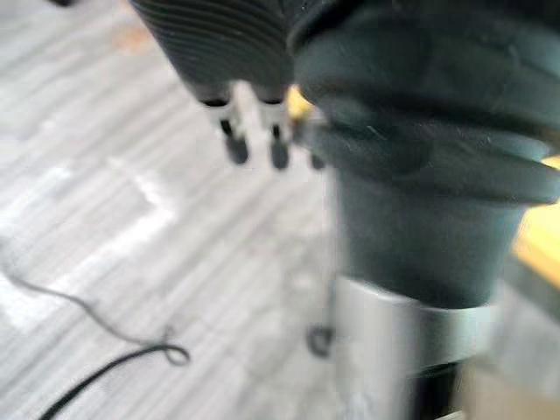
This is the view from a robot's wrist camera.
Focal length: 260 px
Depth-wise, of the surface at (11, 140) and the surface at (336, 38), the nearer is the surface at (336, 38).
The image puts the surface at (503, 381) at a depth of 46.5 cm.
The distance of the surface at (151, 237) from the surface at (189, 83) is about 55.6 cm.
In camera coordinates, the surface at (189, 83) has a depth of 10.1 cm.
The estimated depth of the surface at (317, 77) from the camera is 9.2 cm.
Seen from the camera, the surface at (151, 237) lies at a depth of 58.3 cm.
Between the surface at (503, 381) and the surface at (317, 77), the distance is 62.2 cm.
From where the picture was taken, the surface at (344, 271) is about 13.0 cm away.
